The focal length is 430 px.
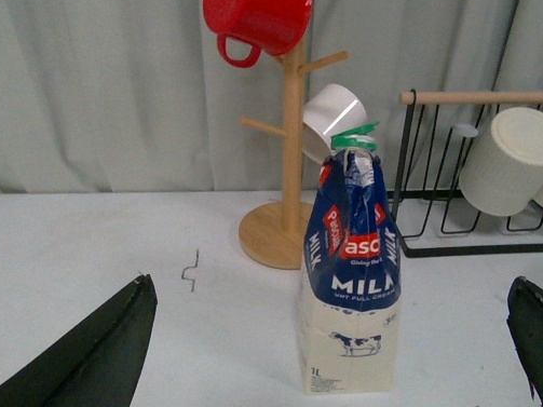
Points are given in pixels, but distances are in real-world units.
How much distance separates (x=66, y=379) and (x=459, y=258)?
0.50 m

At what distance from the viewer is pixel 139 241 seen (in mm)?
526

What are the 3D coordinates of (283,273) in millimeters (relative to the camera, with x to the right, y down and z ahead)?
(13, 77, 476)

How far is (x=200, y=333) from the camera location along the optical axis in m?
0.41

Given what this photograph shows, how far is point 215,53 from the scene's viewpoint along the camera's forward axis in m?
0.47

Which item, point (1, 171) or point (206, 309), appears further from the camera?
point (1, 171)

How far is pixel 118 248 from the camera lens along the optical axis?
1.681 feet

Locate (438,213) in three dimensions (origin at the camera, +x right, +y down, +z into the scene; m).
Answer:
(0.223, 0.013, 0.568)

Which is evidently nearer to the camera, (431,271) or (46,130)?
(431,271)

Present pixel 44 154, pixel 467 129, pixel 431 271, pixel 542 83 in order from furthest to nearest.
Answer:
1. pixel 44 154
2. pixel 542 83
3. pixel 431 271
4. pixel 467 129

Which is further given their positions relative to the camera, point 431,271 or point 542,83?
point 542,83

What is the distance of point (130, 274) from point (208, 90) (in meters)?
0.23

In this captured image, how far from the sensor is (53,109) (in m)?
0.53

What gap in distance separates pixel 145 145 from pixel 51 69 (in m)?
0.14

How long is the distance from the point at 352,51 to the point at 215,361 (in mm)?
358

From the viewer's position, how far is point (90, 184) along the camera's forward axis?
60.4 cm

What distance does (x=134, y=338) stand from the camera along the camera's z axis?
0.294 ft

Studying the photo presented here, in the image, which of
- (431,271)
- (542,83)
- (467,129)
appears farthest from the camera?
(542,83)

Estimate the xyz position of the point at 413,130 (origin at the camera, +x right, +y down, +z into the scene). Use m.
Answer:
(0.177, -0.091, 0.526)

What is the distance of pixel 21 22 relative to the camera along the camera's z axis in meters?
0.46

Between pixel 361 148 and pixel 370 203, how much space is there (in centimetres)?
3.5

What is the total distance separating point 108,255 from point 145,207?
0.10 meters

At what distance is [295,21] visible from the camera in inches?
13.94
